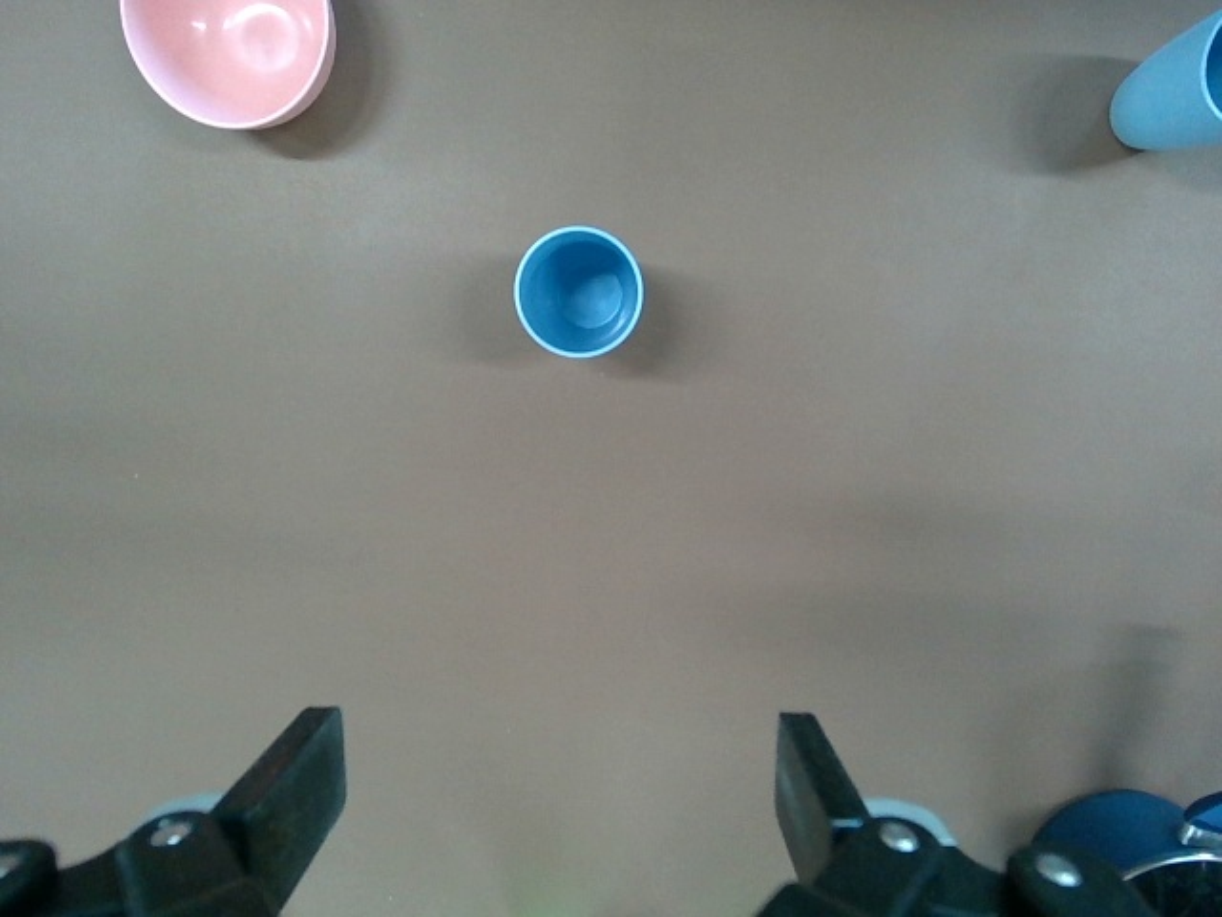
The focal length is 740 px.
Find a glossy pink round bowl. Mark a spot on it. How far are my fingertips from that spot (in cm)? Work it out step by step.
Where the fingertips would meet: at (567, 730), depth ≈ 16.4 cm
Glossy pink round bowl: at (239, 65), depth ≈ 51.2 cm
Forward = object depth − fingertip depth = 51.2 − 16.4 = 34.8 cm
Right of the fingertips ≈ -25.2 cm
Down from the fingertips ≈ -33.6 cm
Straight-line distance = √(forward² + right² + down²) = √(34.8² + (-25.2)² + (-33.6)²) = 54.5 cm
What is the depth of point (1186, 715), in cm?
60.6
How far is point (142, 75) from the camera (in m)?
0.530
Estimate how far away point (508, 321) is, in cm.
55.8
